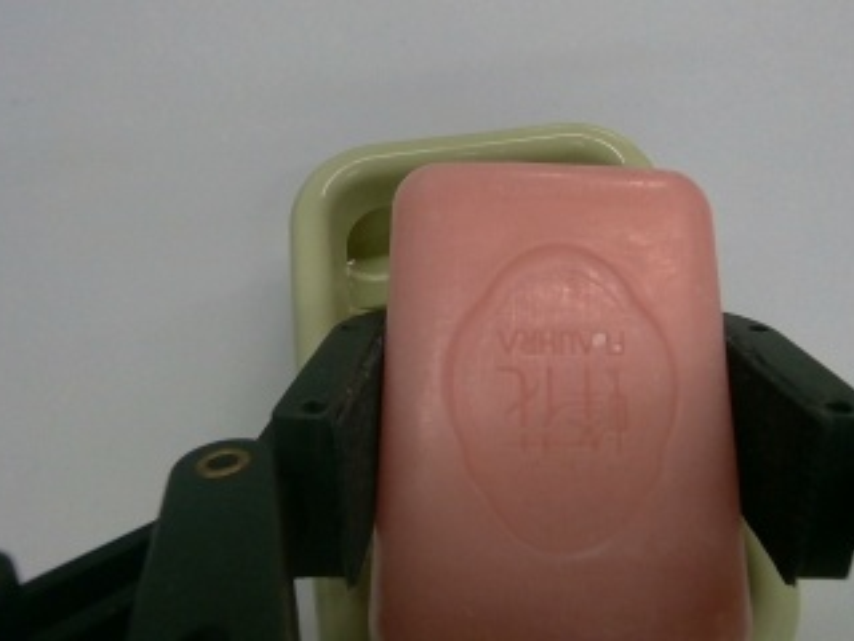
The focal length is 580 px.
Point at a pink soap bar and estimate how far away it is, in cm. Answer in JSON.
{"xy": [559, 514], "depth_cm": 7.5}
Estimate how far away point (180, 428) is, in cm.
13.8
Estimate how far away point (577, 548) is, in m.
0.075
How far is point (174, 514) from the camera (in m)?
0.057
